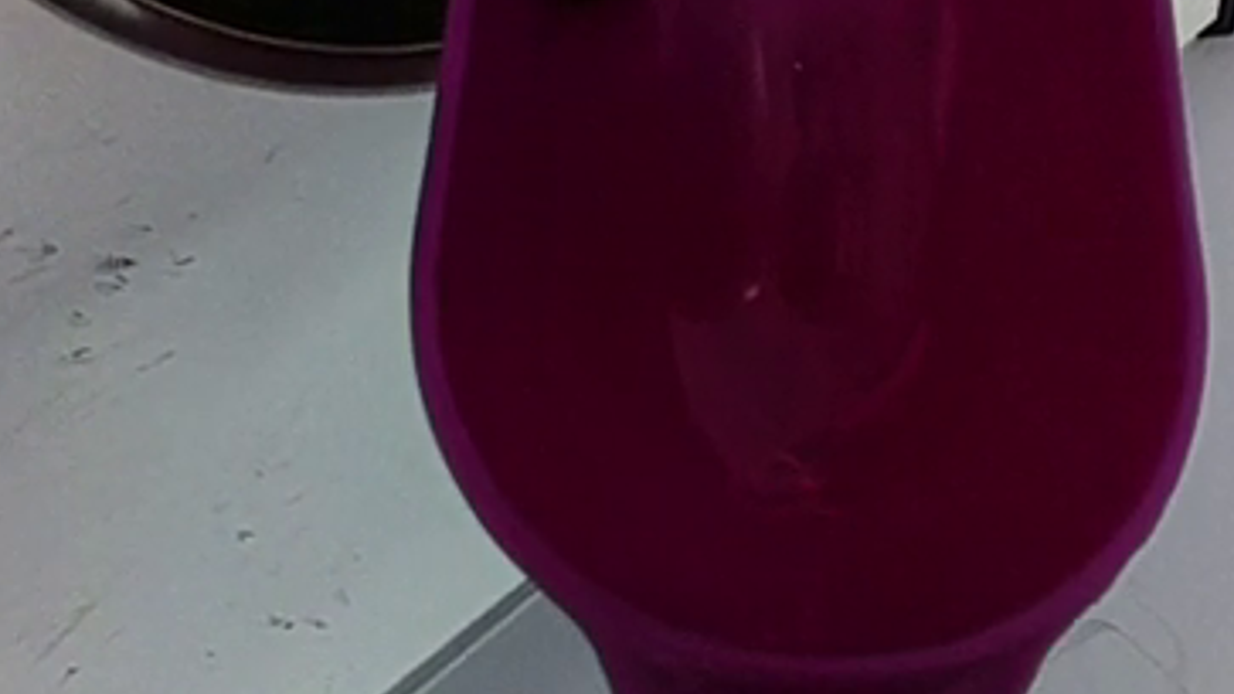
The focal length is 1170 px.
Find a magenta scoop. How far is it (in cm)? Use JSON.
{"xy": [810, 290], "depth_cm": 11.9}
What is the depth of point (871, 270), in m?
0.118
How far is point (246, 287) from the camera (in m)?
0.200
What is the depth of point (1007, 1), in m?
0.111
